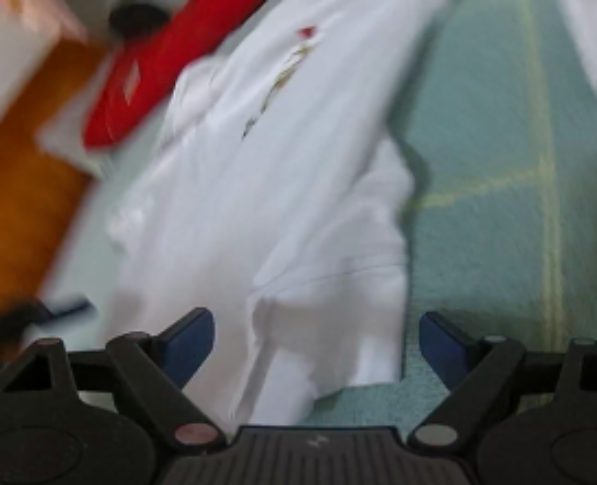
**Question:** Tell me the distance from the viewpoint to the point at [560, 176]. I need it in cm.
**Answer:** 13.2

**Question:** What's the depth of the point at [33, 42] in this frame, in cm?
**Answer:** 146.2

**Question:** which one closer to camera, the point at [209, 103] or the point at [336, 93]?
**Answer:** point at [336, 93]

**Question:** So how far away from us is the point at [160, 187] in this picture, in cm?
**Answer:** 49.7

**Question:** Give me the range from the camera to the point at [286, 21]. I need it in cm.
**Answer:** 36.3

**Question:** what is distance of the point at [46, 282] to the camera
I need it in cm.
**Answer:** 131.2

